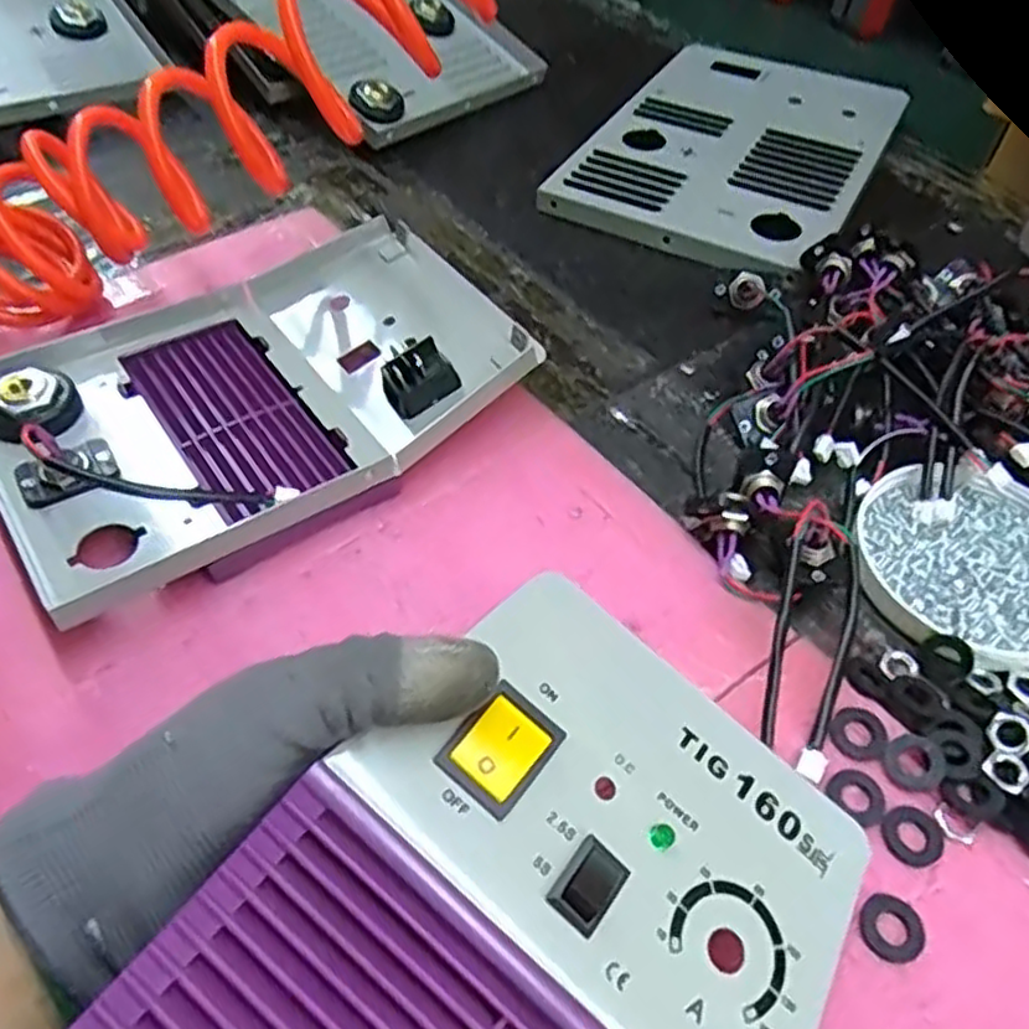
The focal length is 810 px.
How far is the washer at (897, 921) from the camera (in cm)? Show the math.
Endpoints: (891, 895), (891, 963)
Real span ≈ 2.2 cm
Span in pixels = 963 - 895 = 68 px
Depth = focal length · real span / span in pixels = 810 · 2.2 / 68 = 26.2 cm
